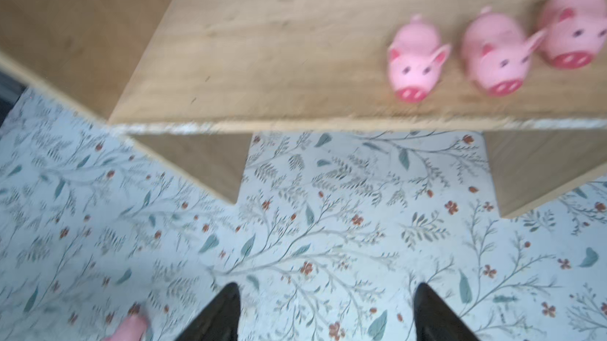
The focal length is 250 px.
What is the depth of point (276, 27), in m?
0.21
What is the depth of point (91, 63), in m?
0.18
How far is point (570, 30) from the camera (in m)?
0.14
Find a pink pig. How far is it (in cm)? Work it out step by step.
Location: (577, 21)
Edges: (549, 0), (603, 44)
Size in pixels = √((603 - 549)² + (44 - 0)²) = 70 px
Physical size ≈ 3.8 cm
Depth = focal length · physical size / size in pixels = 250 · 3.8 / 70 = 13.6 cm
